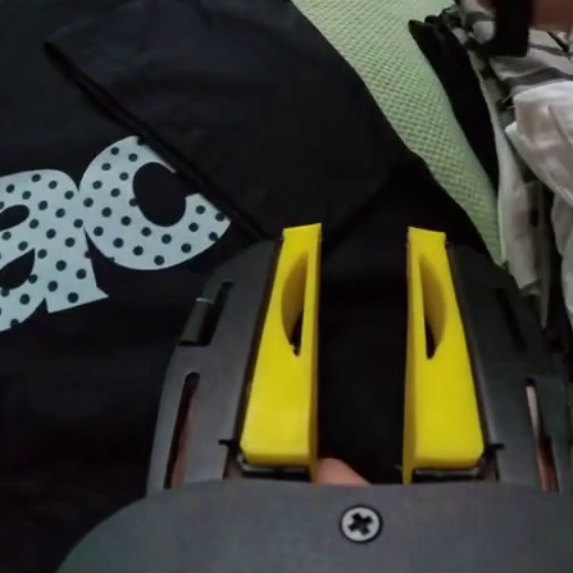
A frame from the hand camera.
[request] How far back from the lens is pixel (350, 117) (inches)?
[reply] around 12.1 in
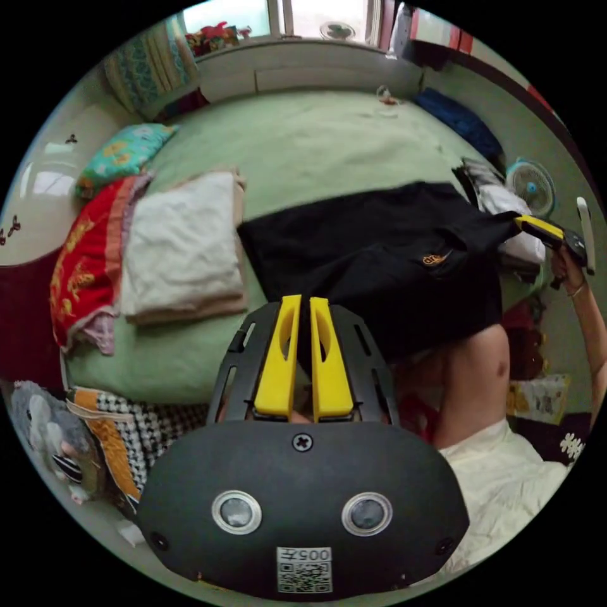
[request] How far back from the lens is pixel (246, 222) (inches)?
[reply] around 13.9 in
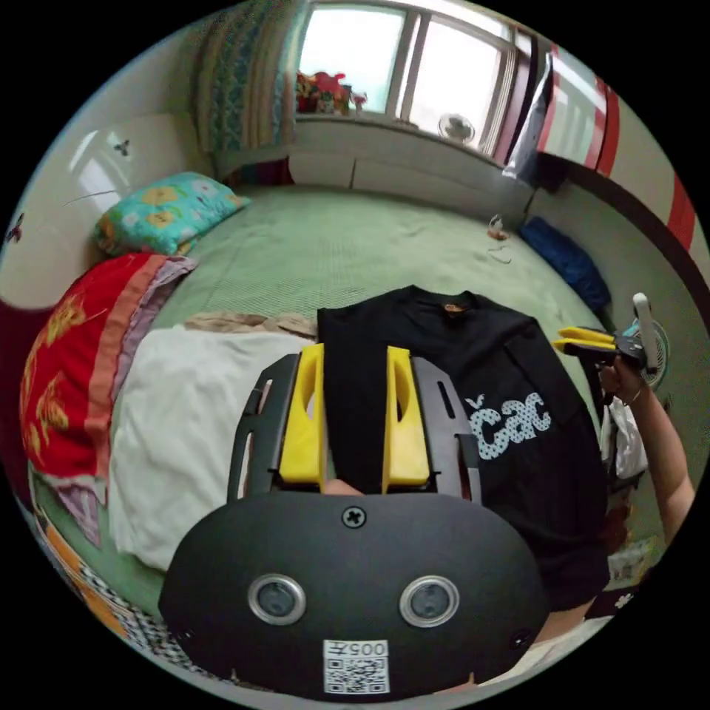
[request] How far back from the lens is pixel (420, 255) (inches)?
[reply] around 30.1 in
